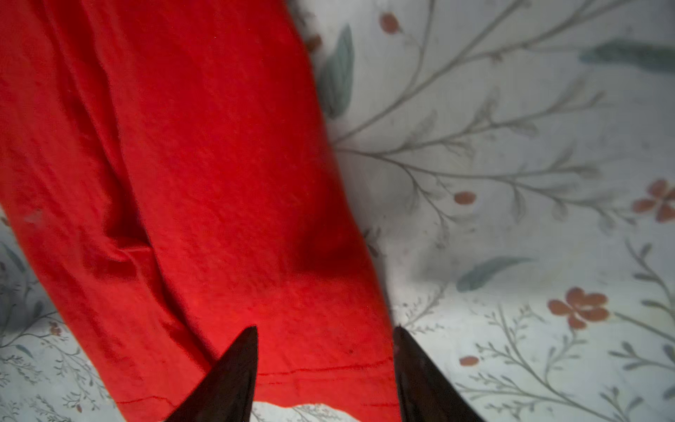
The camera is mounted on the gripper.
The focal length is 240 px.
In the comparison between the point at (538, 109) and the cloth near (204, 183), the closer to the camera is the point at (538, 109).
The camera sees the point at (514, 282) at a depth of 10.2 cm.
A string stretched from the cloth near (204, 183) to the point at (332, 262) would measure 7.1 cm.
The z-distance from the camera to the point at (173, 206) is 12.1 cm.
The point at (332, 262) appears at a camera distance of 11.2 cm.
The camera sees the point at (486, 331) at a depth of 11.1 cm.
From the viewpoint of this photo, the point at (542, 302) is 10.2 cm away.
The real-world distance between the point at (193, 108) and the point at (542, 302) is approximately 17.1 cm.
